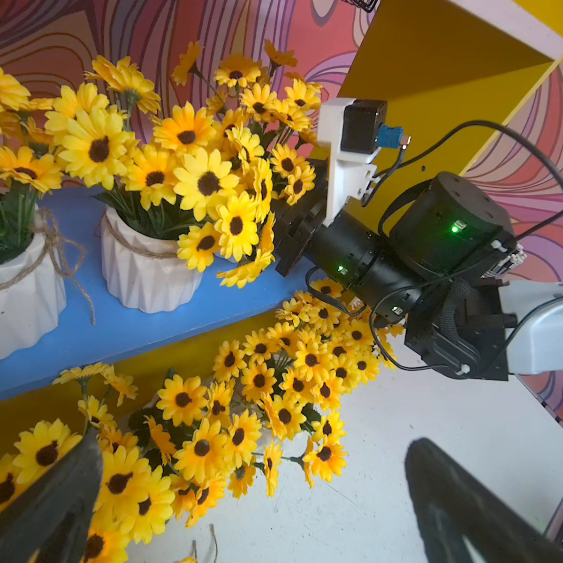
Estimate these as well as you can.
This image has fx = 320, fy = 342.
For someone facing the lens head-on, which arm, left or right, would have to reach across their body to touch the white pot at x=154, y=284? left
To centre the white pot at x=154, y=284 in the shot, which way should the camera pan, left or right? left
To push the sunflower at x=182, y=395 away from the gripper, which side of it should your hand go on, left or right, as seen from the camera? right
Suppose the sunflower gets nudged to the right in the picture; would it end up more centred? yes
